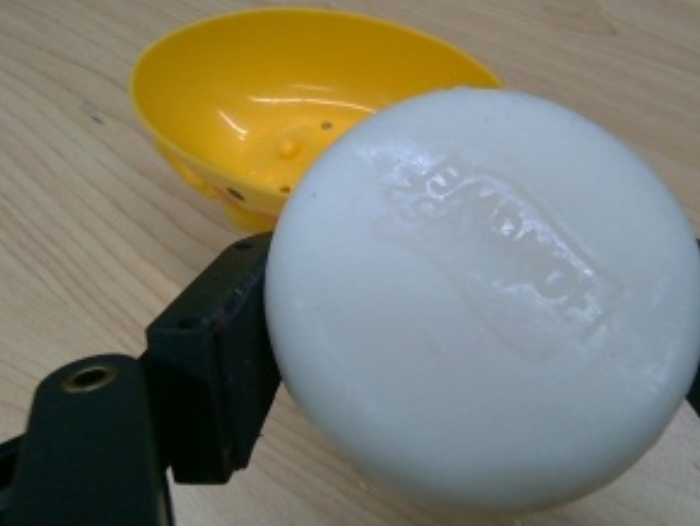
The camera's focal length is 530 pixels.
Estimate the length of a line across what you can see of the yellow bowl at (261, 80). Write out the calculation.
True size ≈ 8.3 cm
Edge pixels: (170, 161), (390, 24)
Apparent size = √((390 - 170)² + (161 - 24)²) = 259 px
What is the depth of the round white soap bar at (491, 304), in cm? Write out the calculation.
True size ≈ 6.0 cm
Edge pixels: (333, 147), (642, 455)
Apparent size = √((642 - 333)² + (455 - 147)²) = 436 px
Distance from the camera = focal length × true size / apparent size = 530 × 6.0 / 436 = 7.3 cm
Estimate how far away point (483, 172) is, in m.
0.074
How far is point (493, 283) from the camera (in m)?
0.068
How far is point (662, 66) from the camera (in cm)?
24.3
